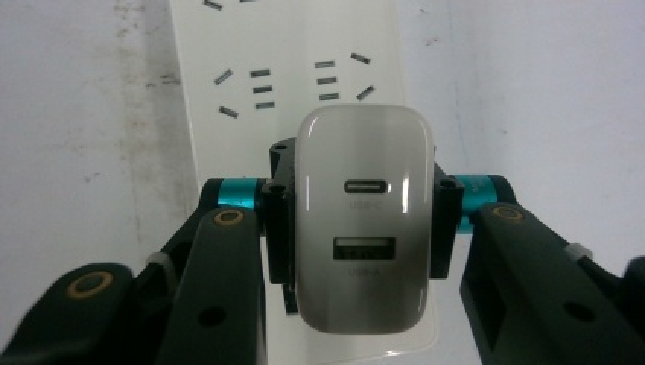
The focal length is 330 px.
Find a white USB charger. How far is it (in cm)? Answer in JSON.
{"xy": [364, 224], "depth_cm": 8.4}
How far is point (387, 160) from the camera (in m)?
0.083
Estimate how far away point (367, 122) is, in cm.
8.4
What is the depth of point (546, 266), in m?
0.061
